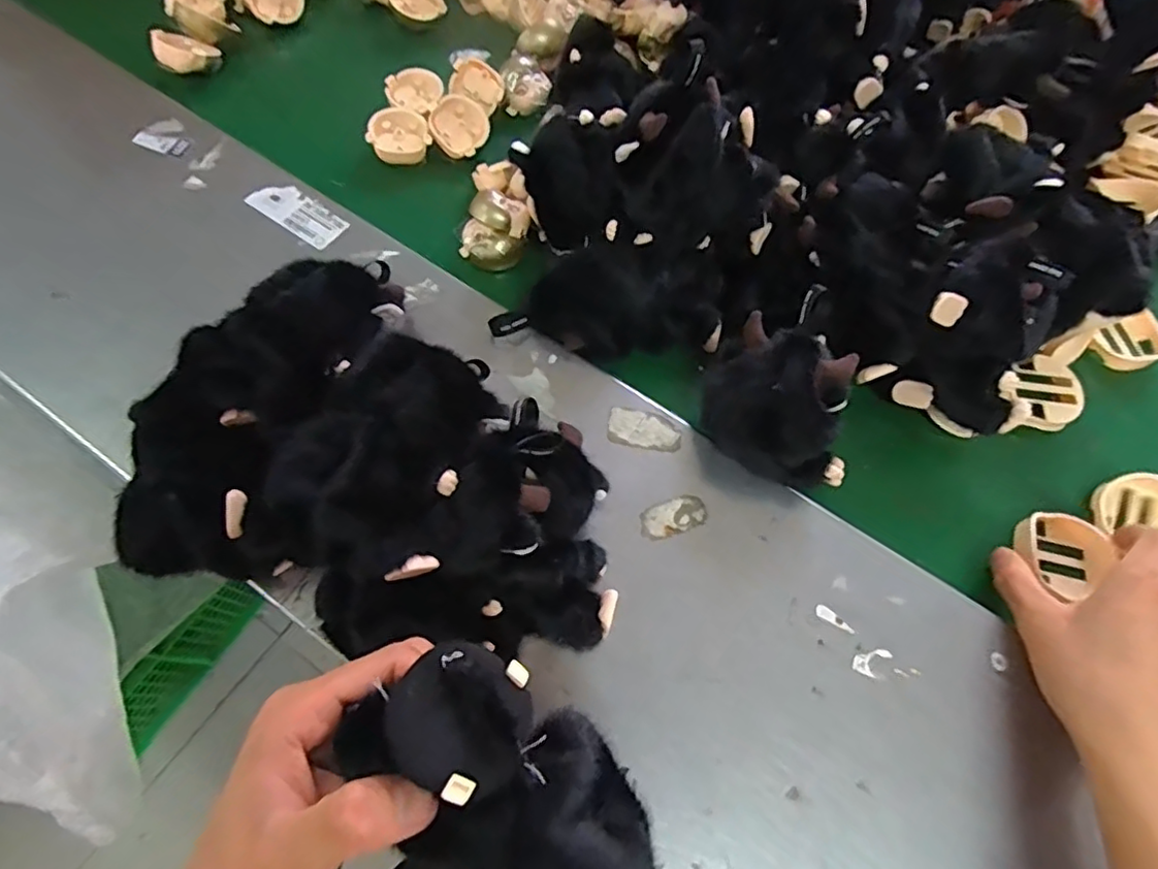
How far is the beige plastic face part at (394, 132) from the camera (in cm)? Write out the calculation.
Edge pixels: (364, 136), (431, 137)
True size ≈ 5.7 cm
Size in pixels = sqrt((431 - 364)^2 + (137 - 136)^2) = 67 px
Focal length ≈ 630 px
Distance from the camera = focal length * true size / size in pixels = 630 * 5.7 / 67 = 53.6 cm
